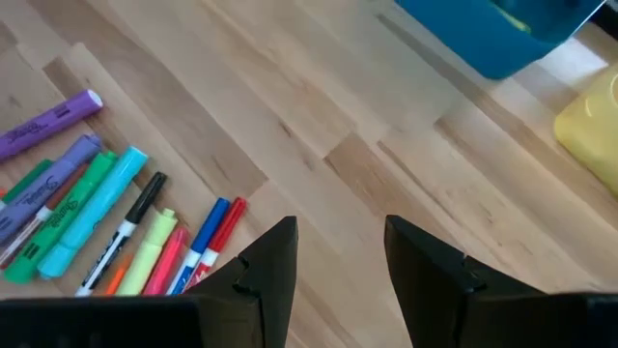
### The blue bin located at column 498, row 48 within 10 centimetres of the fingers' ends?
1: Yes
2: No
2: No

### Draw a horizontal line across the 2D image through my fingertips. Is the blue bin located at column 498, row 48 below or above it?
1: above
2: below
1: above

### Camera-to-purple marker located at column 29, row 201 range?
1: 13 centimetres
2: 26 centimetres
2: 26 centimetres

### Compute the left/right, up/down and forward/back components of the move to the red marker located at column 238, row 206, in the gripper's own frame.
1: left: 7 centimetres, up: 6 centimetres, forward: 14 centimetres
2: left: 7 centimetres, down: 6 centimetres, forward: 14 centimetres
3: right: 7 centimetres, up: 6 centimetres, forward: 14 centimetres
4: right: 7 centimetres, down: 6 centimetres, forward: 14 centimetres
2: left: 7 centimetres, down: 6 centimetres, forward: 14 centimetres

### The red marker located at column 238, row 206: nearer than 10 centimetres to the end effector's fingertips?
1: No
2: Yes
1: No

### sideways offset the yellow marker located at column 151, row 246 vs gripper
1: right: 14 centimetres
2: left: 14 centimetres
2: left: 14 centimetres

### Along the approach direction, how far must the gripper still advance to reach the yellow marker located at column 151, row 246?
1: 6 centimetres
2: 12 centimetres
2: 12 centimetres

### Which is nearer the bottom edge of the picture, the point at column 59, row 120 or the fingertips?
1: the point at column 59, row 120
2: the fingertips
2: the fingertips

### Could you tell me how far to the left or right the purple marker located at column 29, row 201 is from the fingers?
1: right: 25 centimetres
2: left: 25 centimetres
2: left: 25 centimetres

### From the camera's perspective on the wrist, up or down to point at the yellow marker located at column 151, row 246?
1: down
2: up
1: down

